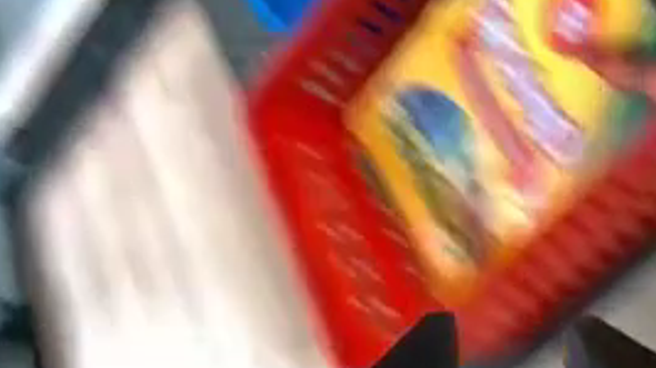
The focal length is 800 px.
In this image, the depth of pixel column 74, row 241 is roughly 76.9 cm.
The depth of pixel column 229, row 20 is 40.5 cm.
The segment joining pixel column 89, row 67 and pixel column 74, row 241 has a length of 17.3 cm.
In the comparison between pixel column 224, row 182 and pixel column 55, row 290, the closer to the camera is pixel column 224, row 182.
